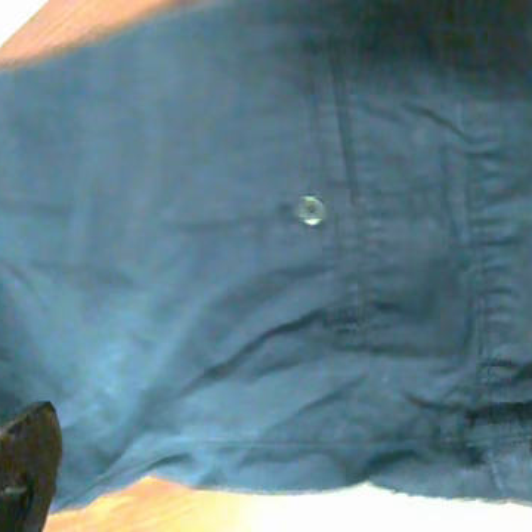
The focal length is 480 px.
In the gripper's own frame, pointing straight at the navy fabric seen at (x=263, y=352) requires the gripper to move down.
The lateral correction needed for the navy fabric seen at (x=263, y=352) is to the left.
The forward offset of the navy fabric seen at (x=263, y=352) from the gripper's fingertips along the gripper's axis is 14 cm.
